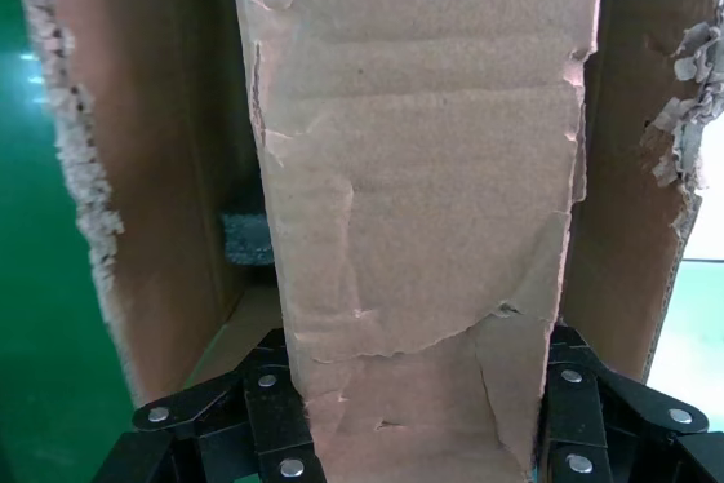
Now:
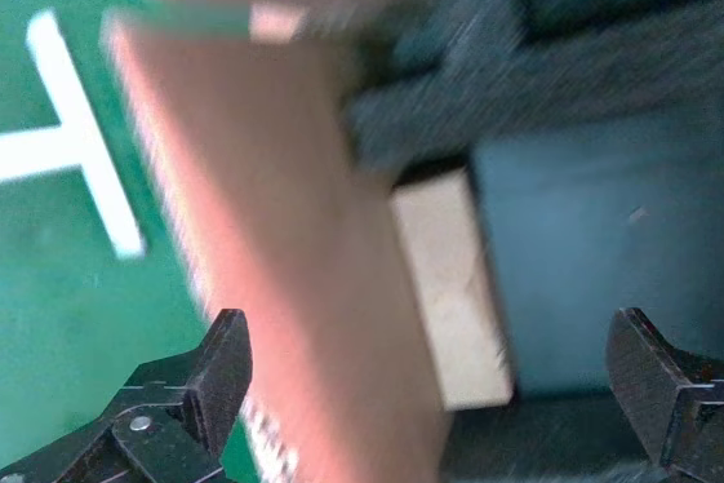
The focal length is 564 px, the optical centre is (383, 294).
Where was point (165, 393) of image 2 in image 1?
on the gripper
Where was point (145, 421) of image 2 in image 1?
on the gripper
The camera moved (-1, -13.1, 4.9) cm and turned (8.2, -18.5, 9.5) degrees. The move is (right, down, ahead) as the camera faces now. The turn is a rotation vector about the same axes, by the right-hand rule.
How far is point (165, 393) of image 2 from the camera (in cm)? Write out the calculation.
In image 1: it moves with the camera, so can't triangulate
Depth ≈ 12.2 cm
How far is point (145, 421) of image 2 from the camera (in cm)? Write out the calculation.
In image 1: it moves with the camera, so can't triangulate
Depth ≈ 10.9 cm
